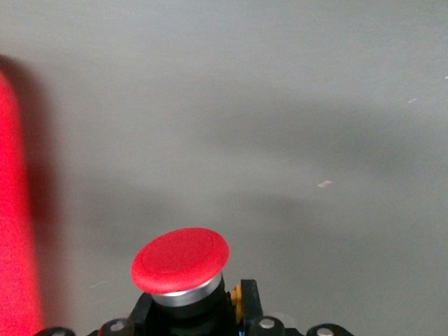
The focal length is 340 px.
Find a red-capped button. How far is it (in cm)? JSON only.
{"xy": [184, 258], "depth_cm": 12.6}
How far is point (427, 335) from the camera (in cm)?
29.5
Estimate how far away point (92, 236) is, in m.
0.270
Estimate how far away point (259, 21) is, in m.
0.204
